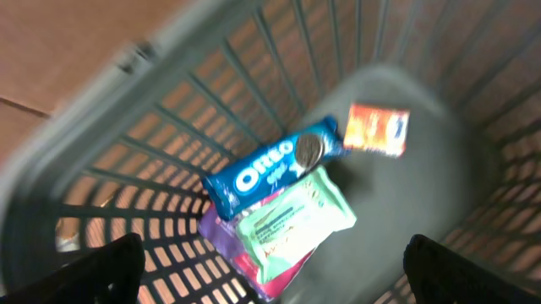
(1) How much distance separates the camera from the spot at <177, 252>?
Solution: Approx. 31.2 cm
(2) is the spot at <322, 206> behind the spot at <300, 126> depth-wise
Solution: Nope
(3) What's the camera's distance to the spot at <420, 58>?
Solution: Approx. 33.8 cm
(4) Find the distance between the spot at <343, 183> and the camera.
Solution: Approx. 36.9 cm
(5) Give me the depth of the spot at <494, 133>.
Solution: Approx. 32.0 cm
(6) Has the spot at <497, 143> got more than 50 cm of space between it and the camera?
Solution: Nope
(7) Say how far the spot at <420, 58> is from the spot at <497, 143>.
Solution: Approx. 13.6 cm
